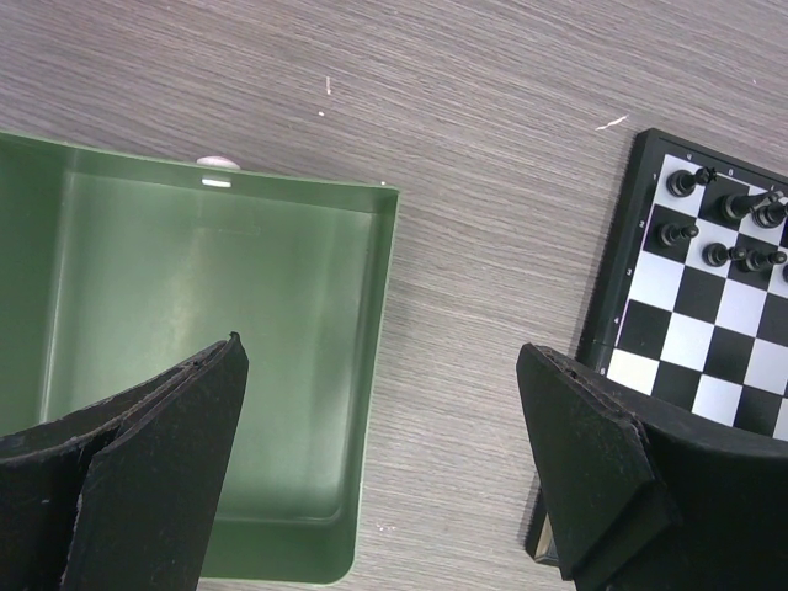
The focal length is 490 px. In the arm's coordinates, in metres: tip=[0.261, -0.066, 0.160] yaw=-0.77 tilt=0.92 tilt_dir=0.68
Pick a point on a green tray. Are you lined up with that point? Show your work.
Green tray: at (136, 259)
Going straight down, the gripper lands at: (349, 337)
Error right in the picture: about -0.122 m
Error up in the picture: about 0.046 m
Picture right, in the arm's axes = (cos(yaw), sin(yaw)) = (cos(-0.77), sin(-0.77)) = (0.718, -0.696)
Picture up, in the arm's axes = (-sin(yaw), cos(yaw)) = (0.696, 0.718)
Move = error right * picture right + error up * picture up = -0.122 * (0.718, -0.696) + 0.046 * (0.696, 0.718) = (-0.056, 0.118) m
Goal = tip + move = (0.261, -0.066) + (-0.056, 0.118) = (0.205, 0.052) m
Length of the move = sqrt((-0.056)^2 + 0.118^2) = 0.131 m
Lined up (within 0.02 m)? 0.131 >= 0.02, so no
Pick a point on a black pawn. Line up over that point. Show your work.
Black pawn: at (682, 181)
Going straight down, the gripper lands at: (349, 337)
Error right in the picture: about 0.207 m
Error up in the picture: about 0.097 m
Picture right, in the arm's axes = (cos(yaw), sin(yaw)) = (cos(-0.77), sin(-0.77)) = (0.718, -0.696)
Picture up, in the arm's axes = (-sin(yaw), cos(yaw)) = (0.696, 0.718)
Move = error right * picture right + error up * picture up = 0.207 * (0.718, -0.696) + 0.097 * (0.696, 0.718) = (0.216, -0.074) m
Goal = tip + move = (0.261, -0.066) + (0.216, -0.074) = (0.477, -0.140) m
Length of the move = sqrt(0.216^2 + (-0.074)^2) = 0.228 m
Lined up before moving (within 0.02 m)? 0.228 >= 0.02, so no
